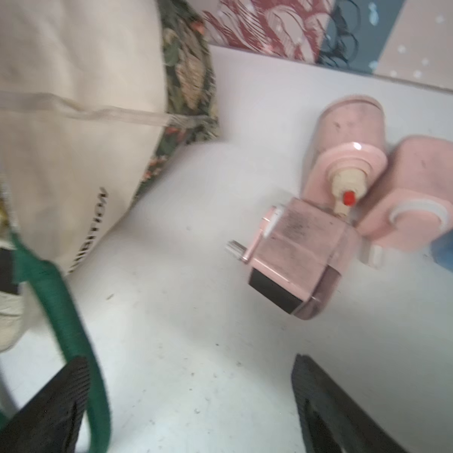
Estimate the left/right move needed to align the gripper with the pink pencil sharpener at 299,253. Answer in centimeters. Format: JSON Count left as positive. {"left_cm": -8.6}
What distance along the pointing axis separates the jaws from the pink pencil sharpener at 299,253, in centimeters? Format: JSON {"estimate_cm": 11.1}
